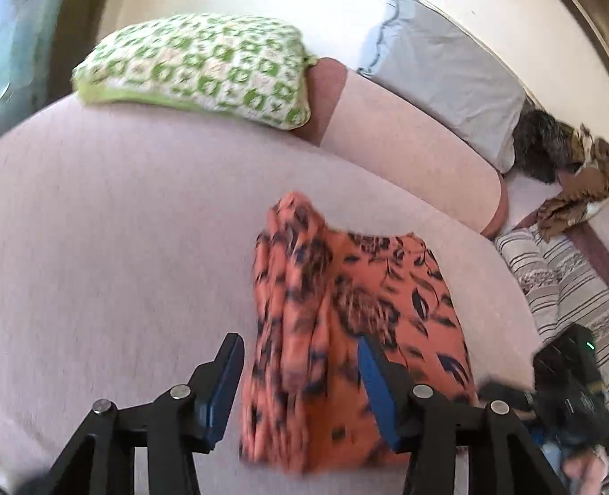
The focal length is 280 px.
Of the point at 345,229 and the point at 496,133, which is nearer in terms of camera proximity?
the point at 345,229

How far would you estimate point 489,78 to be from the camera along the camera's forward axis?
559 mm

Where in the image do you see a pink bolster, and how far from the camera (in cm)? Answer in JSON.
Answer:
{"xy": [412, 154], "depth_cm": 68.4}

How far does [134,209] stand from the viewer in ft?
0.80

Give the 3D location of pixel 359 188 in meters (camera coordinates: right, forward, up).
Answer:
(0.109, 0.531, 0.118)

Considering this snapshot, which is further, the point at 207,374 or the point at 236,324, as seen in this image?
the point at 236,324

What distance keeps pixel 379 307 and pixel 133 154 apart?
1.152 ft

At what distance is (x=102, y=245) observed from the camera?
0.20 metres

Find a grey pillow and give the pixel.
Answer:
(443,69)

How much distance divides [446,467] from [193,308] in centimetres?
21.3

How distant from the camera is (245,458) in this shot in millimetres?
140

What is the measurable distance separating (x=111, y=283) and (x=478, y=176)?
2.990ft

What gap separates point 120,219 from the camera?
9.01 inches

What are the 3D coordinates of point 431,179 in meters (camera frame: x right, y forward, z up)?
(0.366, 0.714, 0.201)

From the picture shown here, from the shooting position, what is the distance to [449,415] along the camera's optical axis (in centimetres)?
6.3

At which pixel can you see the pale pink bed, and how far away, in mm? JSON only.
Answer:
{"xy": [100, 252], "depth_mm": 198}

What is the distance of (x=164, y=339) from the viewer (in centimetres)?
18.3

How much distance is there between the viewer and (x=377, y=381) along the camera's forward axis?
0.09 meters

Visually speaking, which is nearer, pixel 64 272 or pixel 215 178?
pixel 64 272

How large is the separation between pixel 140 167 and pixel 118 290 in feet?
0.58
